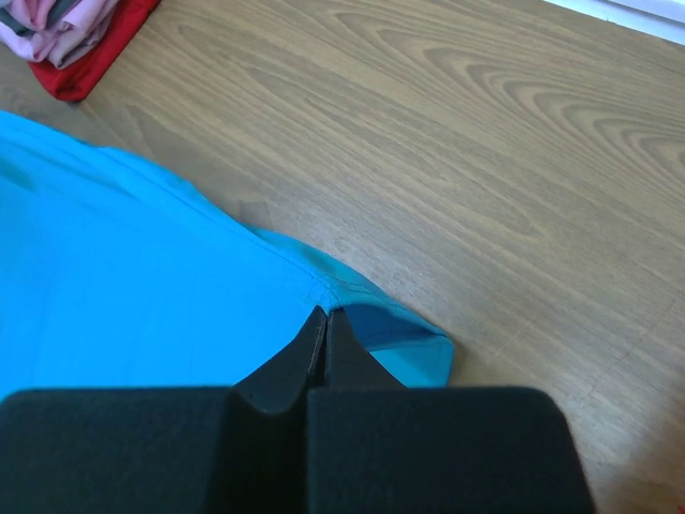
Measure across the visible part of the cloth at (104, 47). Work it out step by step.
Physical size: about 12.4 cm
Opposite edges: (46, 88), (145, 19)
Size in pixels = sqrt((145 - 46)^2 + (88 - 19)^2) = 121 px
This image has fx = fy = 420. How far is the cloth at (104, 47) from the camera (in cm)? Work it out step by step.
Depth = focal length * physical size / size in pixels = 420 * 12.4 / 121 = 43.0 cm
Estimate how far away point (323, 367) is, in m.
0.093
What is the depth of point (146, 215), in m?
0.319
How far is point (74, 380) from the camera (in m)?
0.337
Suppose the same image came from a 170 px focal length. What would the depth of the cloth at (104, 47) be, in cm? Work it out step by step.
Depth = focal length * physical size / size in pixels = 170 * 12.4 / 121 = 17.4 cm
